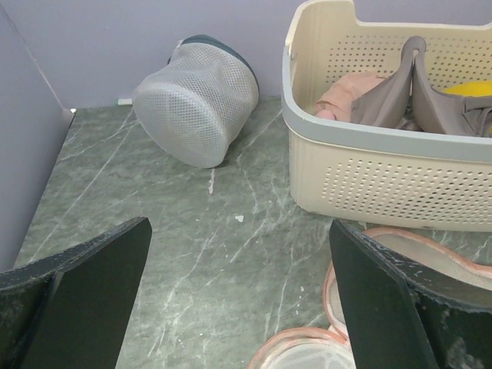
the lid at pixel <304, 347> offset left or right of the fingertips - Right 6.4 cm.
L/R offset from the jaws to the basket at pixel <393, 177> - Right 16.3 cm.
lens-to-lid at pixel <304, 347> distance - 36.5 cm.
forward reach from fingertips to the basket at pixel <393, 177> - 16.4 cm.
